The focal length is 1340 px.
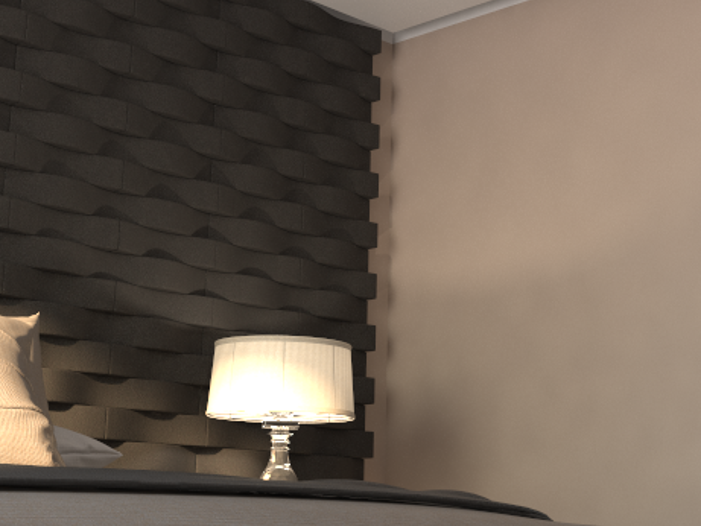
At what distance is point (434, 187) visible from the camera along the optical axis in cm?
523

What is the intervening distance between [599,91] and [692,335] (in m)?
0.96

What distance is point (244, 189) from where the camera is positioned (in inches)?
187

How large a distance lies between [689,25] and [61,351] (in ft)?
7.64

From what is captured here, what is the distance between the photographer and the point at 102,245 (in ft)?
14.0

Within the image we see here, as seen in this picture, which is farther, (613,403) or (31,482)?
(613,403)

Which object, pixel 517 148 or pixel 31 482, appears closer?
pixel 31 482

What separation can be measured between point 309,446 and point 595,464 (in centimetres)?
102

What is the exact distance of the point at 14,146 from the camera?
4082 mm

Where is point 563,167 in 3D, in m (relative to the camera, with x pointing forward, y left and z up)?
(4.78, -0.77, 0.34)

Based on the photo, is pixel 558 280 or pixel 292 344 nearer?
pixel 292 344

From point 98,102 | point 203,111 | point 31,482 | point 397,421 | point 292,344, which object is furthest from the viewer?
point 397,421

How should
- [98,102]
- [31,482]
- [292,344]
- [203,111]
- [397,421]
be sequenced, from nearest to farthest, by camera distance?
[31,482], [292,344], [98,102], [203,111], [397,421]

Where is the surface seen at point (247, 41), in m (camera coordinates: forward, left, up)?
(4.85, 0.38, 0.81)

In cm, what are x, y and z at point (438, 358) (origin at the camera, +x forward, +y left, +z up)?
(508, -33, -36)

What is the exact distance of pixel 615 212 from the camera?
4.59 m

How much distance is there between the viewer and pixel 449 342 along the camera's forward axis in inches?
199

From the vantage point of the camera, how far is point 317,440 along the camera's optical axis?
4.88 metres

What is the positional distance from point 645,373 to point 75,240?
1.89 meters

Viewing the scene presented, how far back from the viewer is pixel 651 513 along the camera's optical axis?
4.32 m

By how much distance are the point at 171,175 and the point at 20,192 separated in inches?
23.4

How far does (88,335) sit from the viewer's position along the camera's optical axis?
4.23 m

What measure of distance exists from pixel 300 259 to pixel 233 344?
32.9 inches
